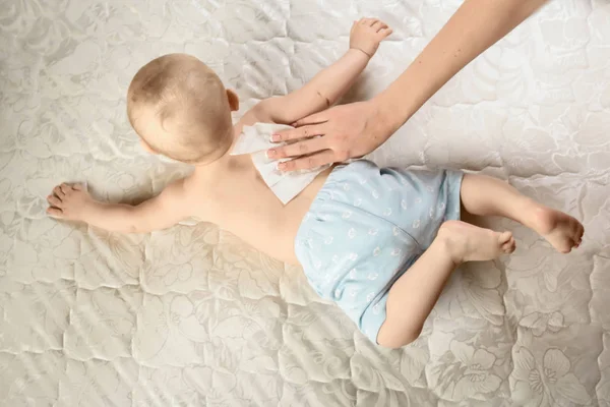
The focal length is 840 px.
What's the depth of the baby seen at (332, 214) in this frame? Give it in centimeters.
114.8
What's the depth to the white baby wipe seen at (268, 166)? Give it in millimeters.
1179
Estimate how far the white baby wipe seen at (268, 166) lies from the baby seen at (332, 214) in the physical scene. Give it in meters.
0.115
